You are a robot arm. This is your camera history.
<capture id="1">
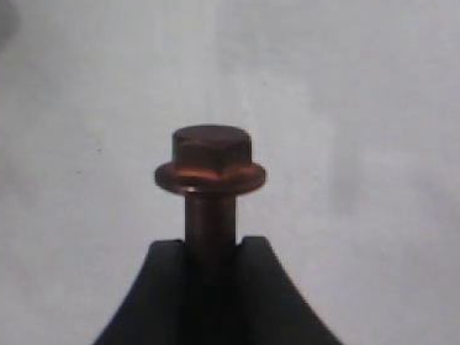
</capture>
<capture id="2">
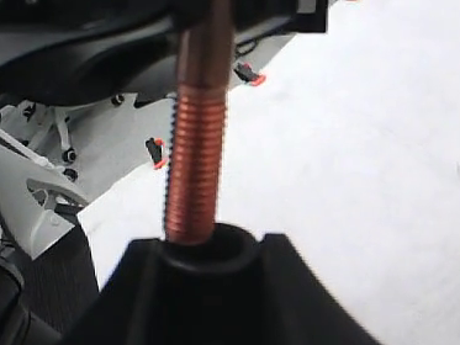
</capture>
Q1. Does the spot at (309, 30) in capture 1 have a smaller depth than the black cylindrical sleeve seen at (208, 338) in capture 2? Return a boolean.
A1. False

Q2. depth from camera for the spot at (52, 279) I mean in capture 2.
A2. 68.9 cm.

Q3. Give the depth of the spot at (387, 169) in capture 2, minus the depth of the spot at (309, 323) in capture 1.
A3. 42.0 cm.

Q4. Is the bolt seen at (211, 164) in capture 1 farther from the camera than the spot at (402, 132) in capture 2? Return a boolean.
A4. False

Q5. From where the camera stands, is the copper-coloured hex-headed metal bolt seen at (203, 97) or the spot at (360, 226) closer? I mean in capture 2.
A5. The copper-coloured hex-headed metal bolt seen at (203, 97).

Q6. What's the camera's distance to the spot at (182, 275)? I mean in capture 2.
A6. 10.1 cm.

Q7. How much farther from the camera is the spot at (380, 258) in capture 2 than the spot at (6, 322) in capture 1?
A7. 22.3 cm.

